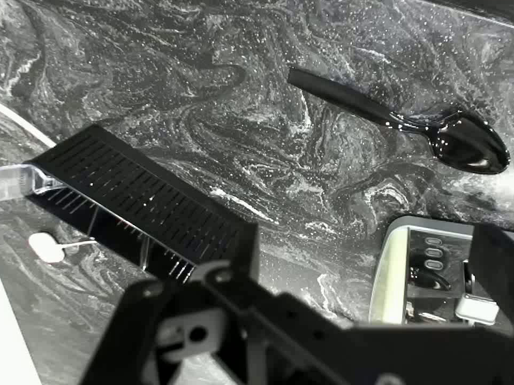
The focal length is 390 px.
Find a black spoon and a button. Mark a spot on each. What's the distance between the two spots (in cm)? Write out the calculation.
Black spoon: at (468, 146), depth ~ 37.6 cm
Button: at (435, 265), depth ~ 39.5 cm
Offset across the image ~ 12.0 cm
Depth offset = 39.5 - 37.6 = 1.9 cm
Straight-line distance = sqrt(offset across the image**2 + depth offset**2) = sqrt(12.0**2 + 1.9**2) = 12.1 cm
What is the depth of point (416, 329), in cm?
9.6
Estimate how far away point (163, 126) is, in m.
0.489
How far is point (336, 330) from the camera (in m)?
0.087
